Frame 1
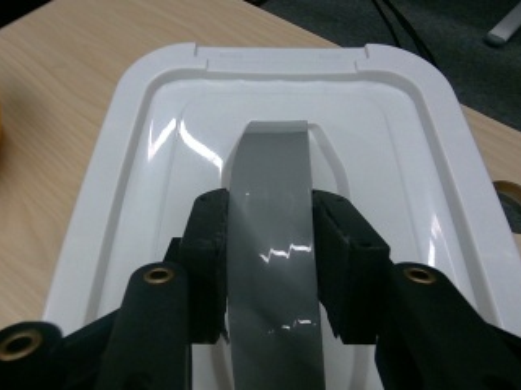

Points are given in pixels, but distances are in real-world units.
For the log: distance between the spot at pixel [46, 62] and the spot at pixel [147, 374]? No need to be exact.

~0.4 m

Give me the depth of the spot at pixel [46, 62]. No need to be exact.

Roughly 0.4 m.

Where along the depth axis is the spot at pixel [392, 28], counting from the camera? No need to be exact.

The camera is 1.4 m from the spot at pixel [392, 28].

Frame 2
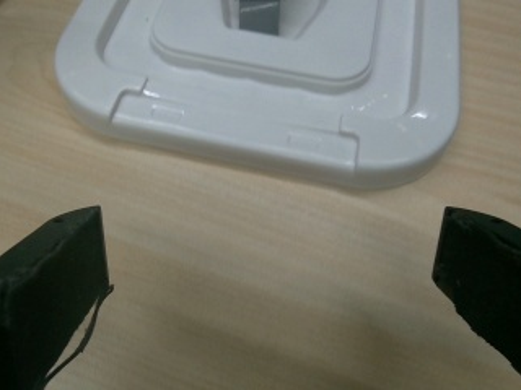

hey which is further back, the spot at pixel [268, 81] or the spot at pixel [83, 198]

The spot at pixel [268, 81] is further.

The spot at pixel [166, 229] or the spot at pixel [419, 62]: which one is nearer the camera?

The spot at pixel [166, 229] is closest.

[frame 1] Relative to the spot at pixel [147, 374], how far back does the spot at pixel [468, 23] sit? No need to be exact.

That's about 1.4 m.

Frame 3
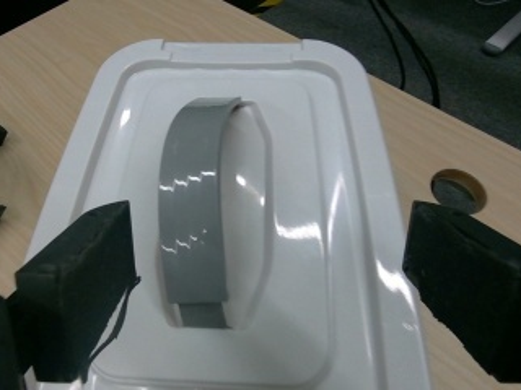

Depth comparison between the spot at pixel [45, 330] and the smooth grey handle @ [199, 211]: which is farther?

The smooth grey handle @ [199, 211] is the farther one.

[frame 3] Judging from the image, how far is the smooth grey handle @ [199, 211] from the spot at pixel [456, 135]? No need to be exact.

Somewhere around 0.3 m.

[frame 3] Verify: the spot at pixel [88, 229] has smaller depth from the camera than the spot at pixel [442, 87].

Yep

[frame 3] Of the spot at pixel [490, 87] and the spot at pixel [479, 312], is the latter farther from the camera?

Nope

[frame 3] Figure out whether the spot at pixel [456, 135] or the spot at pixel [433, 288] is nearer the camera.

That's the spot at pixel [433, 288].

